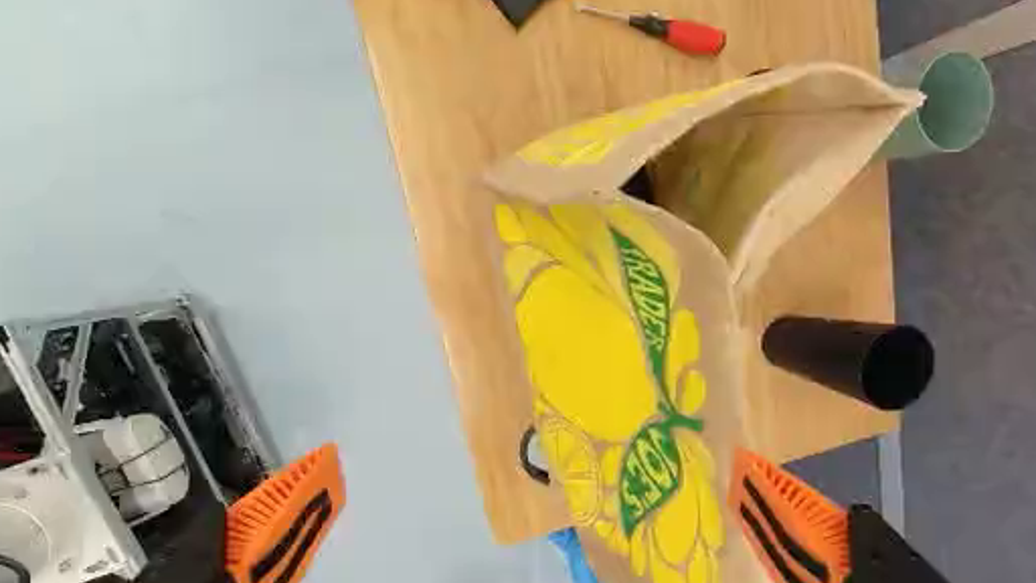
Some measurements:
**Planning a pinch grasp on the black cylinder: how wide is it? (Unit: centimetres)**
7.6

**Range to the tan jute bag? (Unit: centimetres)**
38.3

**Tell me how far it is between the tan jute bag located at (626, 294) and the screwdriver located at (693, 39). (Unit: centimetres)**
35.6

